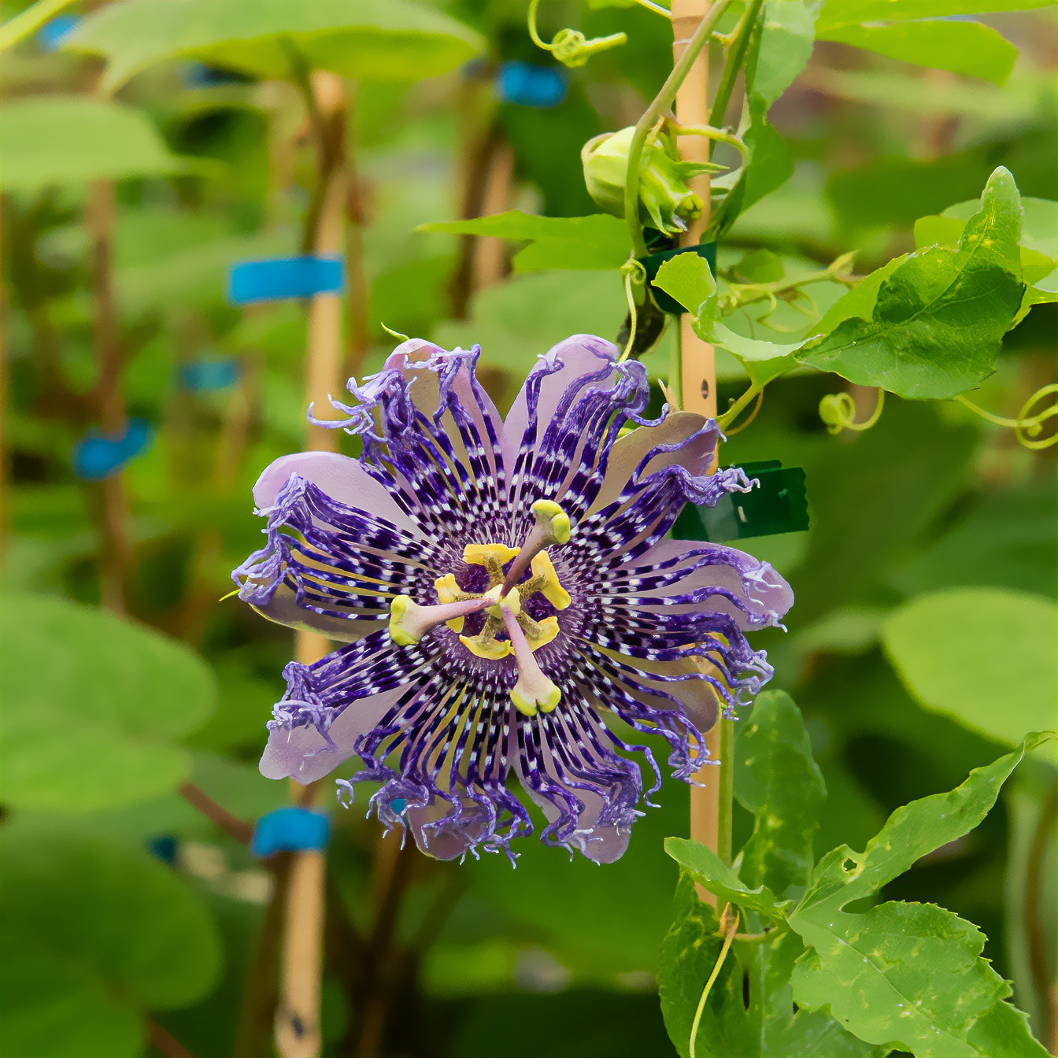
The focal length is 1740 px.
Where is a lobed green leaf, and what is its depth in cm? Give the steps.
Pixel: (778, 793)
Opposite edges: (774, 691), (780, 894)
Size in pixels = √((780 - 774)² + (894 - 691)²) = 203 px
Real size ≈ 3.6 cm
Distance = focal length · real size / size in pixels = 1740 · 3.6 / 203 = 30.9 cm
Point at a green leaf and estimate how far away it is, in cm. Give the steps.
Pixel: (938, 310)
Opposite edges: (860, 384), (1019, 227)
Size in pixels = √((1019 - 860)² + (384 - 227)²) = 223 px
Real size ≈ 3.5 cm
Distance = focal length · real size / size in pixels = 1740 · 3.5 / 223 = 27.3 cm
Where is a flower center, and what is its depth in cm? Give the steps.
Pixel: (500, 608)
Opposite edges: (472, 652), (560, 508)
Size in pixels = √((560 - 472)² + (652 - 508)²) = 169 px
Real size ≈ 2.7 cm
Distance = focal length · real size / size in pixels = 1740 · 2.7 / 169 = 27.8 cm
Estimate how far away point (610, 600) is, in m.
0.294
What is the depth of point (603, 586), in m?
0.294
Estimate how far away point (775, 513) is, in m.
0.295
